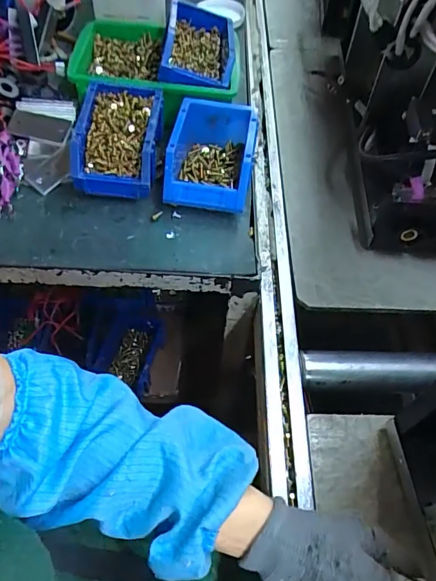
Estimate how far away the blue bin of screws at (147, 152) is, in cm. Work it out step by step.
Edge pixels: (117, 84), (118, 198)
Real size: about 15.8 cm
Apparent size = sqrt((118 - 117)^2 + (198 - 84)^2) = 114 px
Focal length: about 440 px
Depth = focal length * real size / apparent size = 440 * 15.8 / 114 = 61.0 cm
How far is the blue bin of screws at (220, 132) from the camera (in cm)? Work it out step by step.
Edge pixels: (217, 102), (201, 209)
Real size: about 14.8 cm
Apparent size = sqrt((217 - 201)^2 + (209 - 102)^2) = 108 px
Depth = focal length * real size / apparent size = 440 * 14.8 / 108 = 60.3 cm
